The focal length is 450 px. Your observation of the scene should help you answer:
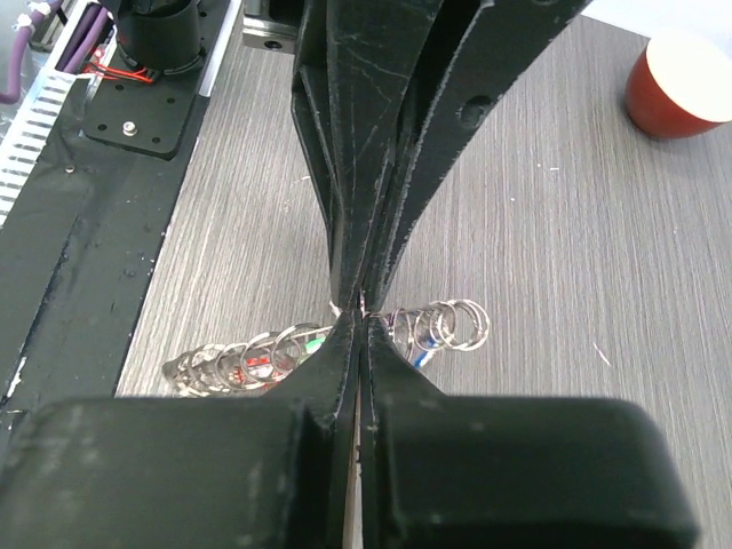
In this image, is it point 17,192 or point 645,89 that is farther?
point 645,89

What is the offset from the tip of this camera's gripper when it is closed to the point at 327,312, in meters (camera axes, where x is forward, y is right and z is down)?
(0.192, -0.028, 0.012)

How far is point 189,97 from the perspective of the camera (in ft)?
1.204

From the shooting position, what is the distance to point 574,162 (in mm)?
457

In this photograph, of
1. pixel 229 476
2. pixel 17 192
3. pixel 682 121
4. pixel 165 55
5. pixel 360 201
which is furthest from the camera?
pixel 682 121

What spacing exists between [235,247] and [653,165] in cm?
44.7

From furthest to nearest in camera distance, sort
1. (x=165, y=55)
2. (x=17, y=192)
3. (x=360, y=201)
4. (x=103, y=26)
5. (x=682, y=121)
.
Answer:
(x=682, y=121) → (x=103, y=26) → (x=165, y=55) → (x=17, y=192) → (x=360, y=201)

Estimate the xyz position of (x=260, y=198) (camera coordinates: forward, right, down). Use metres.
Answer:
(0.360, -0.086, -0.061)

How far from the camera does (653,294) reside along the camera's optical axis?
0.424 metres

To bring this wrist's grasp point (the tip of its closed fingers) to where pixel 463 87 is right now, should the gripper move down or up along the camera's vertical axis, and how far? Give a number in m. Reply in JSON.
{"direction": "up", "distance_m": 0.061}

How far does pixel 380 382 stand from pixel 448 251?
1.005 ft

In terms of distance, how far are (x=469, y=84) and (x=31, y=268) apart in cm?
32.2

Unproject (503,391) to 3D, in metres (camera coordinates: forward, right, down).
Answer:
(0.353, 0.108, 0.093)

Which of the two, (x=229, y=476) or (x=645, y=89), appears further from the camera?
(x=645, y=89)

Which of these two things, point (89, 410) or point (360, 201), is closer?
point (89, 410)

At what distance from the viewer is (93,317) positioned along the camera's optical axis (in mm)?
301

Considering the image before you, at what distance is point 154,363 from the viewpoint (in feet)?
0.984

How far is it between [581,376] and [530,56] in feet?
1.120

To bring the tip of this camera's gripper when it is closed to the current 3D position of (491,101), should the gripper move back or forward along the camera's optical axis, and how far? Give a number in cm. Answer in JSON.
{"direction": "back", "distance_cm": 4.2}

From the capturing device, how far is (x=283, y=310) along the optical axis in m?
0.334

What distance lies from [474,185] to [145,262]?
0.934 ft

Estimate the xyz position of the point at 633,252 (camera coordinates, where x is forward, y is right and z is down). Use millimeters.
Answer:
(435, 260, -21)

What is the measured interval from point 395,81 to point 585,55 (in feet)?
1.740

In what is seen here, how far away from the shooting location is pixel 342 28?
8.7cm

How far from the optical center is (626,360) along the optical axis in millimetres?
391

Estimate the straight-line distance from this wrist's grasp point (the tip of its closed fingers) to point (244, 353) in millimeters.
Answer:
47

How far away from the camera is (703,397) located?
1.304 feet
